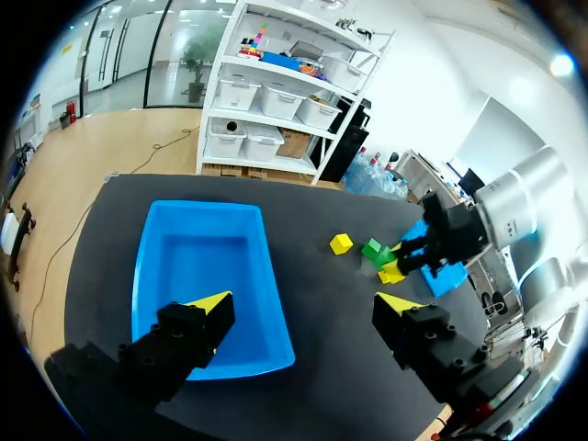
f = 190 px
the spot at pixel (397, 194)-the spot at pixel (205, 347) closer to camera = spot at pixel (205, 347)
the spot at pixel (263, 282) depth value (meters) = 0.237
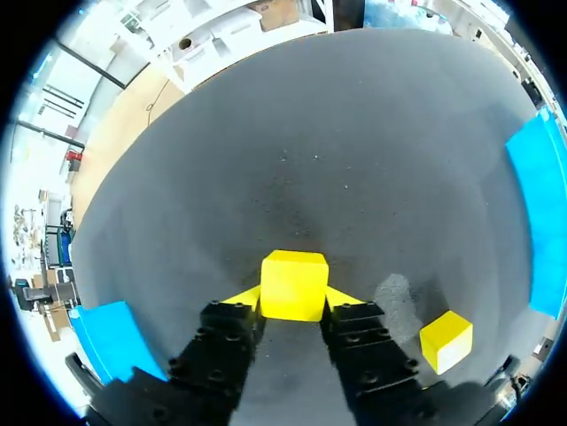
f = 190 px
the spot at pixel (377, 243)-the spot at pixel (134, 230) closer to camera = spot at pixel (377, 243)
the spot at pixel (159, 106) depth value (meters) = 1.062
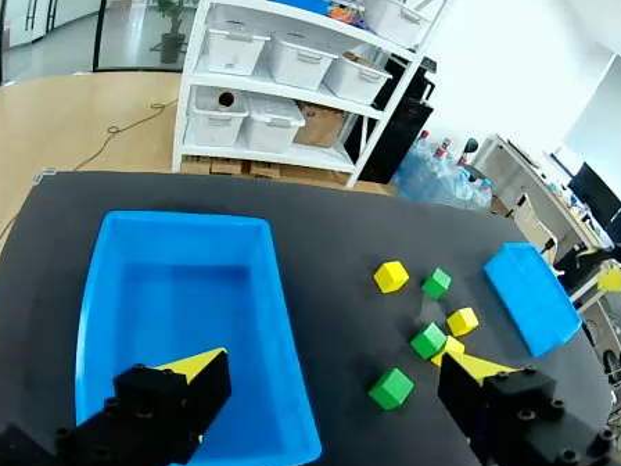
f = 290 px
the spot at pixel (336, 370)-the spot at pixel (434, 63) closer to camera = spot at pixel (336, 370)
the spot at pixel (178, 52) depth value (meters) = 2.163
